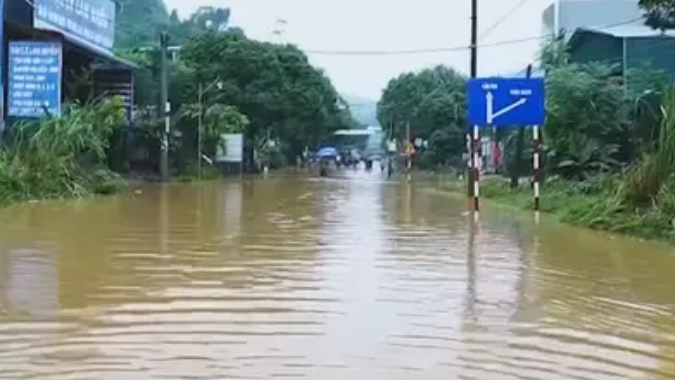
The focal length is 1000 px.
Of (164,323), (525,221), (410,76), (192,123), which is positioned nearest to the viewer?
(164,323)

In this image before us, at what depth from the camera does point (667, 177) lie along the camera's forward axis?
634 inches

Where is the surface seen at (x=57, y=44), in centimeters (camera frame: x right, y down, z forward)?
(-743, -388, 2654)

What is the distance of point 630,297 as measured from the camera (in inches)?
354

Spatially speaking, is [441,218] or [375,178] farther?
[375,178]

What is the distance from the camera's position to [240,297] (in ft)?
27.5

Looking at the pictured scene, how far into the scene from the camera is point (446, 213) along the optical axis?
69.5 feet

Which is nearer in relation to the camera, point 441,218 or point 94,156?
point 441,218

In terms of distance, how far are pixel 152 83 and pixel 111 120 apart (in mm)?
14306

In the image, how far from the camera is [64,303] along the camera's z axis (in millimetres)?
7951

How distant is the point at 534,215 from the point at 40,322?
15.2m

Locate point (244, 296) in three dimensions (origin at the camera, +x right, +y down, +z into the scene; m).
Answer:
(-0.78, 0.89, 8.47)

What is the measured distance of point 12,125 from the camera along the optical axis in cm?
2689

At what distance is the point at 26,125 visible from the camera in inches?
1050

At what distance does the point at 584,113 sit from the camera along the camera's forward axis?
26.8 metres

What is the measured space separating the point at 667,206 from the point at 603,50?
18.1 metres

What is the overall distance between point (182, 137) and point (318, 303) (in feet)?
114

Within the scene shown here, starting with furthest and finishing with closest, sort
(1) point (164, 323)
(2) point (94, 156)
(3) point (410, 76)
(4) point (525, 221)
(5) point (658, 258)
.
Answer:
1. (3) point (410, 76)
2. (2) point (94, 156)
3. (4) point (525, 221)
4. (5) point (658, 258)
5. (1) point (164, 323)

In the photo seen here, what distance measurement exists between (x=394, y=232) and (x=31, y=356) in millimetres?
9948

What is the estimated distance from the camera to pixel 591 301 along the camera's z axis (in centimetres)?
876

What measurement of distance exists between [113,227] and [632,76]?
16.5 meters

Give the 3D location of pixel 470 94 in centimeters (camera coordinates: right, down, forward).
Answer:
(316, -228, 2385)

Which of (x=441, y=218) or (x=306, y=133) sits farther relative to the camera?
(x=306, y=133)
